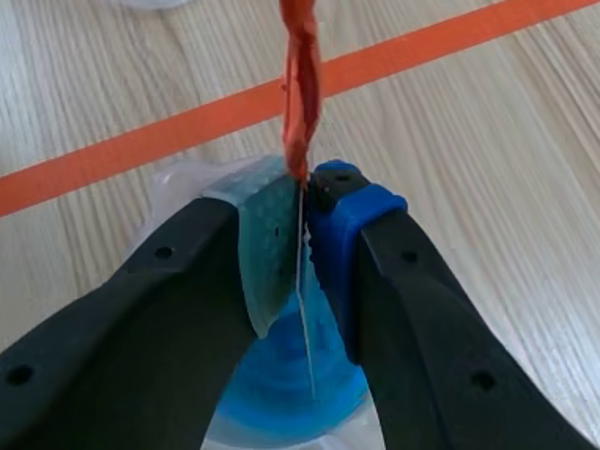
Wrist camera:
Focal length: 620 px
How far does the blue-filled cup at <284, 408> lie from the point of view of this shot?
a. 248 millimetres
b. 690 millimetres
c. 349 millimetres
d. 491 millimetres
a. 248 millimetres
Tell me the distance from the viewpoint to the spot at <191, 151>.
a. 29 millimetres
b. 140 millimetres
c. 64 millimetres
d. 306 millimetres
d. 306 millimetres
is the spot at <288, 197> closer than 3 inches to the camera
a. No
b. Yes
a. No
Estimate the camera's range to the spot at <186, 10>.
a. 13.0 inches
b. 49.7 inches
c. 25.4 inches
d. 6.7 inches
a. 13.0 inches
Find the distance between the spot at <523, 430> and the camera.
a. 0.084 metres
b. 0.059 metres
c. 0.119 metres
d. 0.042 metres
b. 0.059 metres
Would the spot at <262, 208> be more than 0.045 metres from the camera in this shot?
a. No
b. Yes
b. Yes
